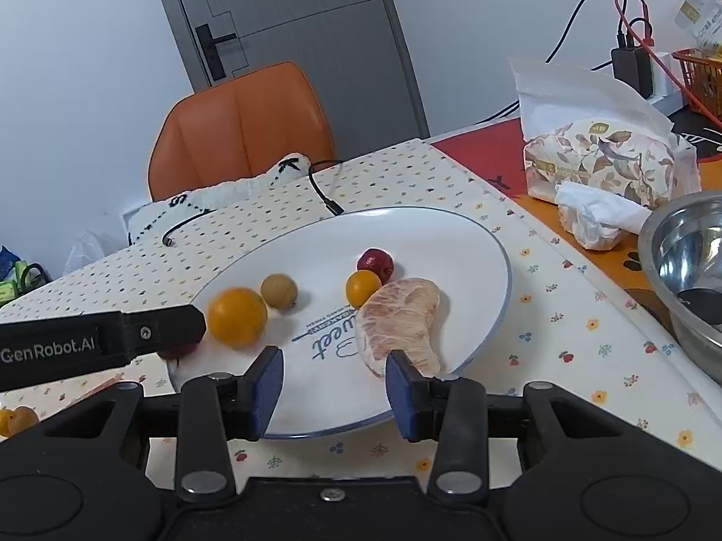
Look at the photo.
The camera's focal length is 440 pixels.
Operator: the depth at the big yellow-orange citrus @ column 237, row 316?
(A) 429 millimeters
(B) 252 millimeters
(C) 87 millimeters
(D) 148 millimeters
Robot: (B)
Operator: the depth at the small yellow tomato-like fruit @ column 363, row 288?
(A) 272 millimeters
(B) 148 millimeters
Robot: (A)
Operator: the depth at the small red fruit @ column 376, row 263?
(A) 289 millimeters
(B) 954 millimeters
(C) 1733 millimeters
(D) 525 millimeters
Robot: (A)
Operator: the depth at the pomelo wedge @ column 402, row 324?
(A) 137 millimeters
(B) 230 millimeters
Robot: (B)
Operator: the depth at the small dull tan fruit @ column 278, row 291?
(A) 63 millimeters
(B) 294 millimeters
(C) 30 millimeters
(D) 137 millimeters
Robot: (B)
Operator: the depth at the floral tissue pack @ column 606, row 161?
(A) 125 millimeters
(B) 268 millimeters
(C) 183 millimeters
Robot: (B)
